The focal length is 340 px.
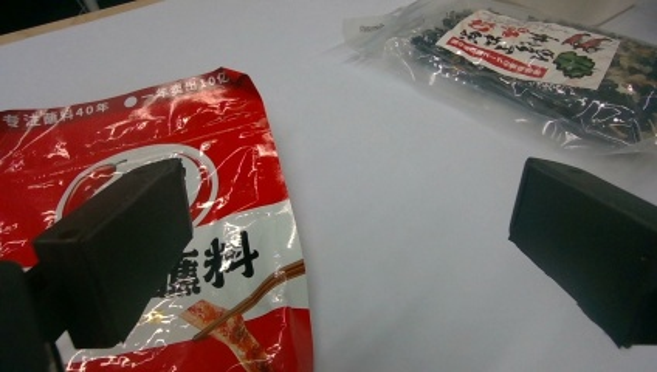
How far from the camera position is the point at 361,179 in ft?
0.680

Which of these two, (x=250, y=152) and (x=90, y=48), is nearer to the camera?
(x=250, y=152)

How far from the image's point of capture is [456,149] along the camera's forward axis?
226 millimetres

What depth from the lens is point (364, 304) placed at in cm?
15.7

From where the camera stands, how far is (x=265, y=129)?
20.2cm

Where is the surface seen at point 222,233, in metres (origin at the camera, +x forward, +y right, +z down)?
(0.170, -0.054, 0.024)

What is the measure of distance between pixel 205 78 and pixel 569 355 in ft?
0.792

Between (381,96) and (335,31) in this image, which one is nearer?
(381,96)

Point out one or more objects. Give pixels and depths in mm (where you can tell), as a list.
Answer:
- red snack bag [242,154]: 194 mm
- clear bag [529,70]

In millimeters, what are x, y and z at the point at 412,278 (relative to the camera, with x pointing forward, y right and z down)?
(165, 41, 45)

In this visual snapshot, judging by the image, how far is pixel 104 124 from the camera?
0.662ft

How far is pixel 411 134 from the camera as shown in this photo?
0.772 feet

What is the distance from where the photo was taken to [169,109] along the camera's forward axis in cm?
20.7

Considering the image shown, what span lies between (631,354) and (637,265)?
129 mm

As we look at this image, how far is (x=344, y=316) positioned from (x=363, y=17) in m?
0.314

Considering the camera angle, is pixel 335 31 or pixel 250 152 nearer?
pixel 250 152

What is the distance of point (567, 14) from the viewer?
1.112ft

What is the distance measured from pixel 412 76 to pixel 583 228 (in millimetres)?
229
